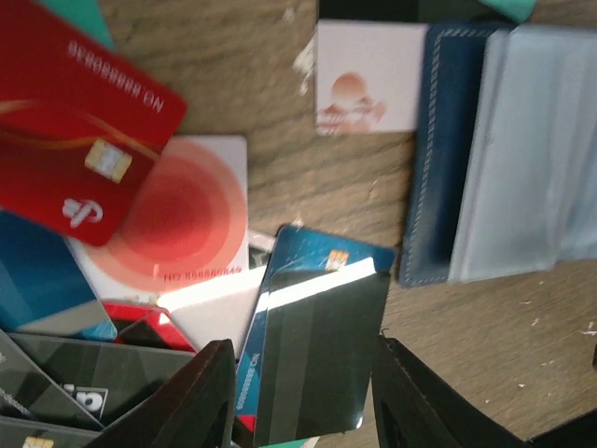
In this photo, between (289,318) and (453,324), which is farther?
(453,324)

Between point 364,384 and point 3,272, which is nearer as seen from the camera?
point 3,272

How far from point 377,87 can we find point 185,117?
0.066 metres

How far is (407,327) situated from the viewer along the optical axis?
0.571 ft

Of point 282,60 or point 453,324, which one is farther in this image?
point 453,324

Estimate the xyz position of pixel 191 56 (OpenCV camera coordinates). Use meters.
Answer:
(-0.033, -0.051, 0.109)

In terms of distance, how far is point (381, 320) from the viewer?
0.551 ft

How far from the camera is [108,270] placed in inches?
4.76

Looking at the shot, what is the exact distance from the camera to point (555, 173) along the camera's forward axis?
0.150 meters

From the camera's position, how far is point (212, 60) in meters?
0.111

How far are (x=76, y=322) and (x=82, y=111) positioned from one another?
0.227 feet

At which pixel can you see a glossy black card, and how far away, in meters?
(317, 364), 0.163 meters

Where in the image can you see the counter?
(280, 187)

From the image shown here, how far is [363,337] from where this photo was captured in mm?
166

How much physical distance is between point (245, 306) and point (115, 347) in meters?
0.048

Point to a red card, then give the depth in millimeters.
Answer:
(75, 140), 104 millimeters

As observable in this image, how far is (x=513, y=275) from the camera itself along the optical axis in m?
0.184

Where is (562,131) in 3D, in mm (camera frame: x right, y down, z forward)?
(103, -38, 143)

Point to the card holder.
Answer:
(446,140)

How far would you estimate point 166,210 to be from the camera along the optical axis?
12.0 cm

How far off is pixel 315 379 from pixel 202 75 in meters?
0.132
